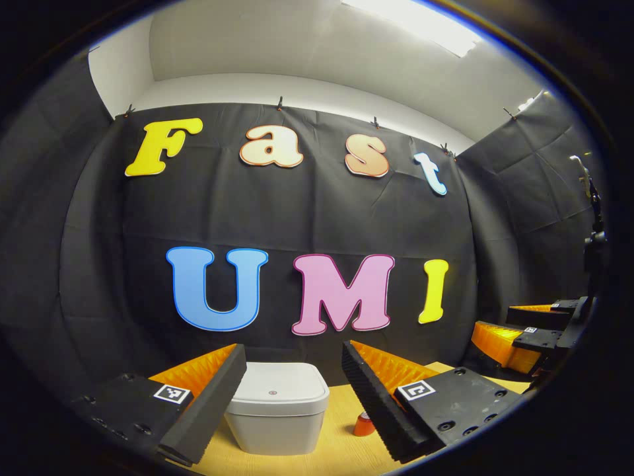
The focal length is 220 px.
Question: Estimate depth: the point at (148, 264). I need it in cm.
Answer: 53.1

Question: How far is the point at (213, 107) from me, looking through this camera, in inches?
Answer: 27.1

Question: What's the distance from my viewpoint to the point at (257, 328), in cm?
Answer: 60.8

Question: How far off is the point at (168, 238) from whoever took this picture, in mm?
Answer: 563

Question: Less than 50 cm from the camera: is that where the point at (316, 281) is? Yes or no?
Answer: No

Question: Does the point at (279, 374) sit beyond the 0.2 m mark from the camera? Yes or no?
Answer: Yes

